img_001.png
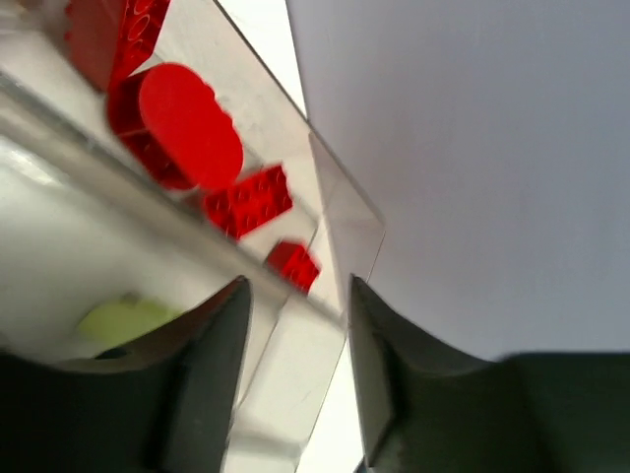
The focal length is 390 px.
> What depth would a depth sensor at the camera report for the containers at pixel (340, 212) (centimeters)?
Approx. 30.1 centimeters.
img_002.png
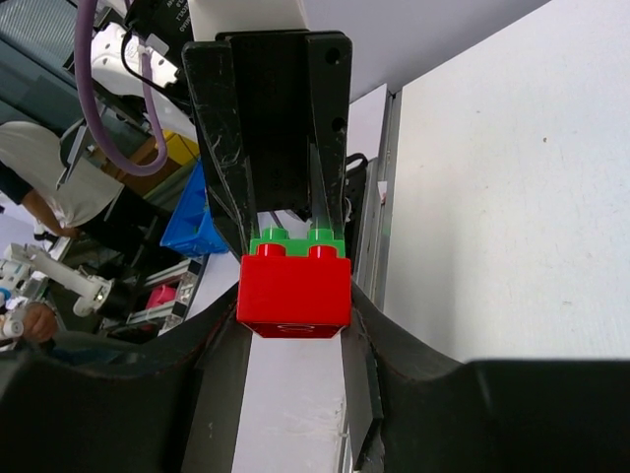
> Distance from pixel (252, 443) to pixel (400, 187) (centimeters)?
Approx. 42.1 centimeters.
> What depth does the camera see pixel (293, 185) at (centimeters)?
Approx. 23.6 centimeters.
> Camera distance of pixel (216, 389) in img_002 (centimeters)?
Approx. 8.5 centimeters.
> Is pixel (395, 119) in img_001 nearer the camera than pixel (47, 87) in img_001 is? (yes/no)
No.
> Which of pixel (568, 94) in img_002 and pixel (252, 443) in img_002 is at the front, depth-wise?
Pixel (568, 94) in img_002.
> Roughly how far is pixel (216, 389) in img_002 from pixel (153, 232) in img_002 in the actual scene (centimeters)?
Approx. 197.5 centimeters.
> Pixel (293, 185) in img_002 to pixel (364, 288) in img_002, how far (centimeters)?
Approx. 31.4 centimeters.
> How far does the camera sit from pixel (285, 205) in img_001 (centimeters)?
Approx. 24.6 centimeters.
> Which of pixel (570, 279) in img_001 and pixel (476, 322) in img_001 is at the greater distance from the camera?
Pixel (476, 322) in img_001.
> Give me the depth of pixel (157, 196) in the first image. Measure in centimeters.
Approx. 19.2 centimeters.
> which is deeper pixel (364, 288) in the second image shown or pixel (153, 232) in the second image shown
Pixel (153, 232) in the second image shown.
